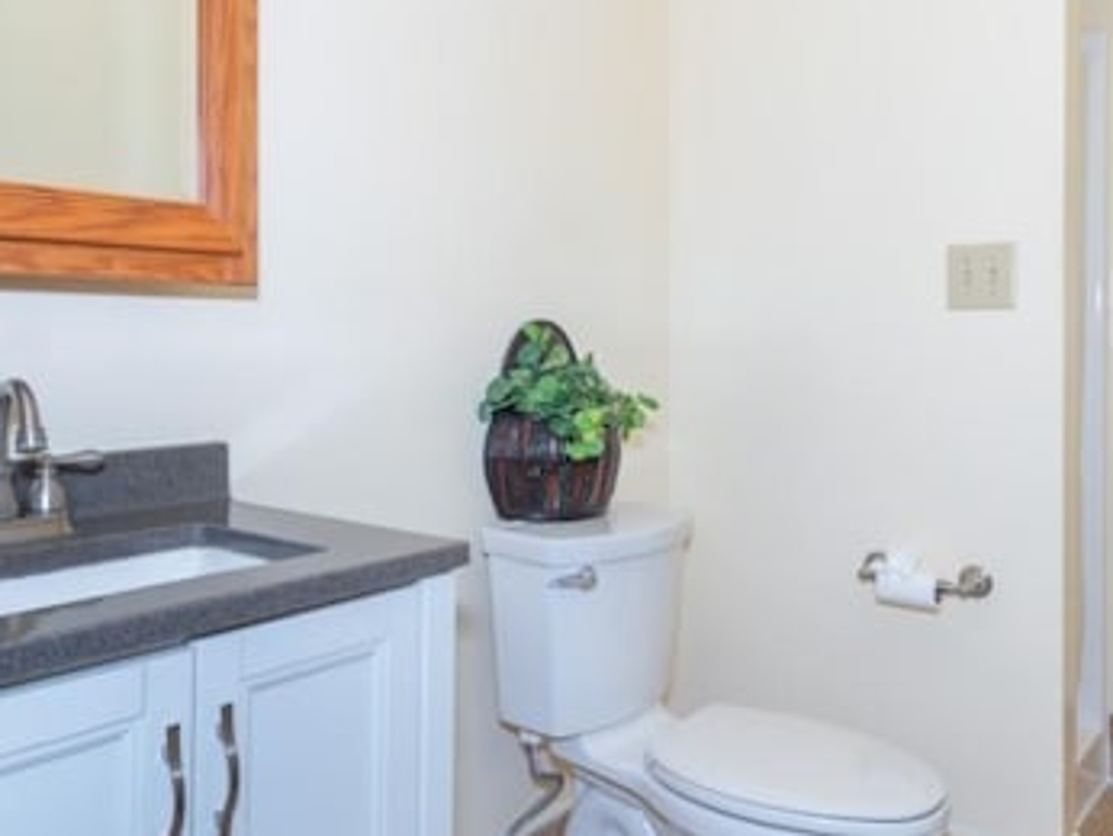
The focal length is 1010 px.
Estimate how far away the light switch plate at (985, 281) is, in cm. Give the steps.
Edge pixels: (946, 277), (1015, 277)
Physical span ≈ 12.8 cm
Apparent span = 1015 − 946 = 69 px
Depth = focal length × physical span / apparent span = 1010 × 12.8 / 69 = 187.4 cm
